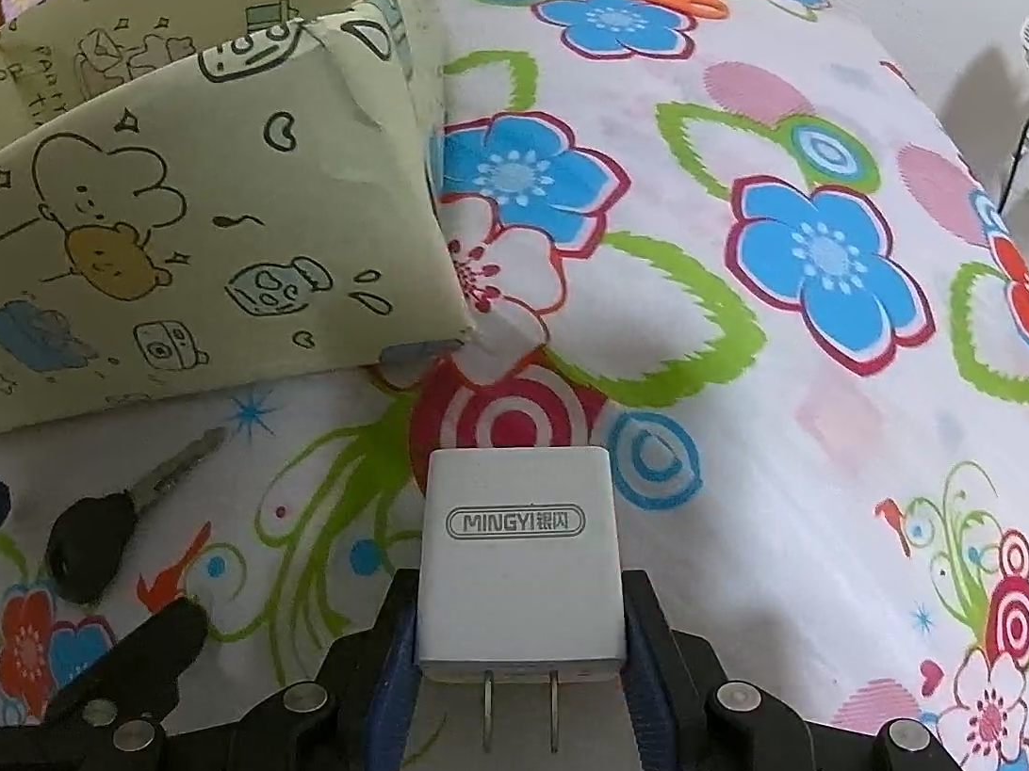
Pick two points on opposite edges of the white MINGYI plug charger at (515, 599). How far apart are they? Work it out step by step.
Actual size ≈ 3.8 cm
Endpoints: (418, 601), (622, 597)
Apparent size = √((622 - 418)² + (601 - 597)²) = 204 px
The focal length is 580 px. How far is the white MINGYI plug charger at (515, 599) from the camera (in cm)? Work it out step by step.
Distance = focal length · actual size / apparent size = 580 · 3.8 / 204 = 10.8 cm
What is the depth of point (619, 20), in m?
0.237
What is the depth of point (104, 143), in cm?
6.9
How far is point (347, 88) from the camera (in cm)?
7.4
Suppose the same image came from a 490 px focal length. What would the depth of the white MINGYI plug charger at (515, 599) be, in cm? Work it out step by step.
Distance = focal length · actual size / apparent size = 490 · 3.8 / 204 = 9.1 cm
